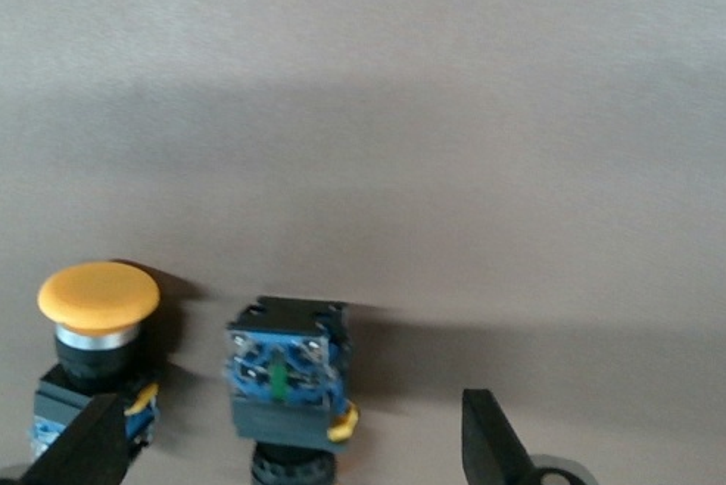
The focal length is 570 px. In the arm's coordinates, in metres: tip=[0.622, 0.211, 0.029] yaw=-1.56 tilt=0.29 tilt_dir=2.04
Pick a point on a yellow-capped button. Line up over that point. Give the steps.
Yellow-capped button: at (100, 297)
Going straight down, the gripper lands at: (310, 381)
Error right in the image ≈ -0.076 m
Error up in the image ≈ 0.020 m
Image right, in the arm's axes = (cos(yaw), sin(yaw)) = (cos(-1.56), sin(-1.56)) = (0.011, -1.000)
Image up, in the arm's axes = (-sin(yaw), cos(yaw)) = (1.000, 0.011)
Move = error right · image right + error up · image up = -0.076 · (0.011, -1.000) + 0.020 · (1.000, 0.011) = (0.019, 0.076) m
New position = tip + move = (0.622, 0.211) + (0.019, 0.076) = (0.641, 0.287) m
Distance to move = √(0.019² + 0.076²) = 0.078 m
Lined up already (within 0.02 m)? 0.078 ≥ 0.02, so no
